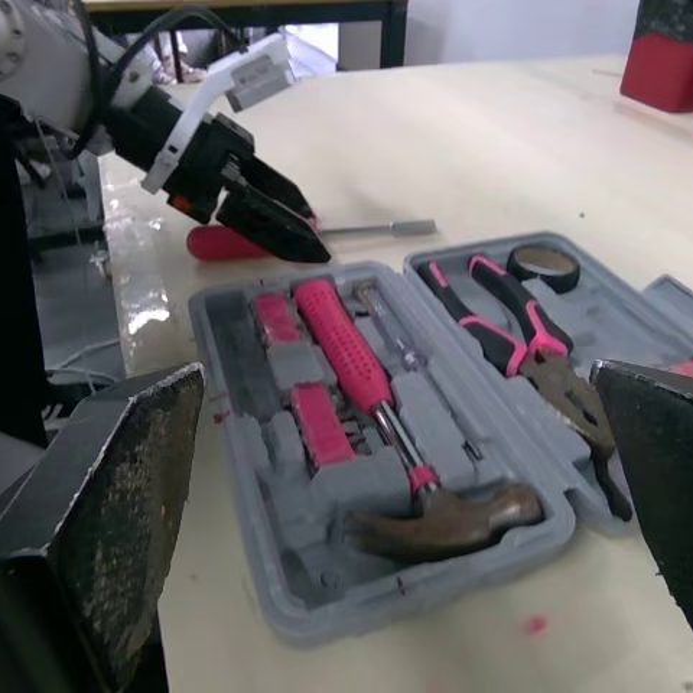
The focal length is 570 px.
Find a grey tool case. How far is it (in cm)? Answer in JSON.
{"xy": [324, 591], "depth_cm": 20.0}
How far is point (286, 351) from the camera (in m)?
0.279
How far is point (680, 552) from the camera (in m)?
0.076
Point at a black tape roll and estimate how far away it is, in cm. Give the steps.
Pixel: (533, 260)
Edges: (509, 254), (578, 278)
Apparent span = √((578 − 509)² + (278 − 254)²) = 73 px
Real span ≈ 4.3 cm
Depth = focal length × real span ÷ apparent span = 570 × 4.3 ÷ 73 = 33.6 cm
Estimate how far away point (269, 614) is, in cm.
18.0
